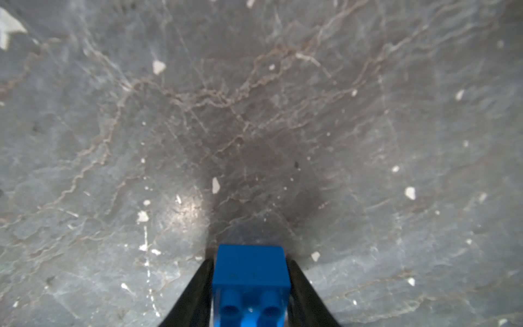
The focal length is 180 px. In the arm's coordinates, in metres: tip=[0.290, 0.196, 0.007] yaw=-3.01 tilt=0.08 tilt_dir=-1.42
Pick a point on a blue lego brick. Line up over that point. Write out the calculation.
Blue lego brick: pixel (251, 281)
Where the gripper would land: (252, 268)
Gap right in the image: about -0.001 m
Gap up in the image: about 0.014 m (as if seen from straight overhead; perspective puts the point's pixel below the landing spot)
Image right, in the arm's axes = (cos(yaw), sin(yaw)) = (cos(-3.01), sin(-3.01)) = (-0.991, -0.131)
Image up, in the arm's axes = (-sin(yaw), cos(yaw)) = (0.131, -0.991)
Move = gap right * image right + gap up * image up = -0.001 * (-0.991, -0.131) + 0.014 * (0.131, -0.991) = (0.003, -0.014) m
Target = tip + move = (0.290, 0.196) + (0.003, -0.014) = (0.293, 0.182) m
Length of the move = sqrt(0.003^2 + (-0.014)^2) = 0.014 m
Lined up already (within 0.02 m)? 0.014 < 0.02, so yes
